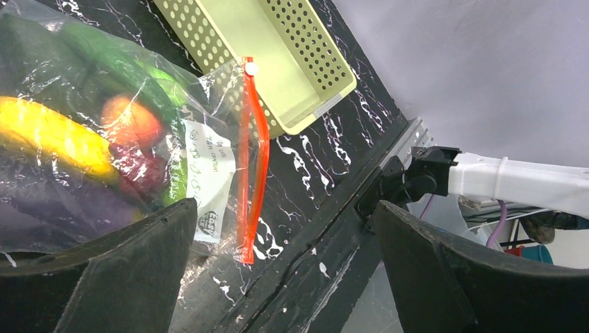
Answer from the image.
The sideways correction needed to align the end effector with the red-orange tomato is 15cm to the left.
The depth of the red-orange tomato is 29cm.
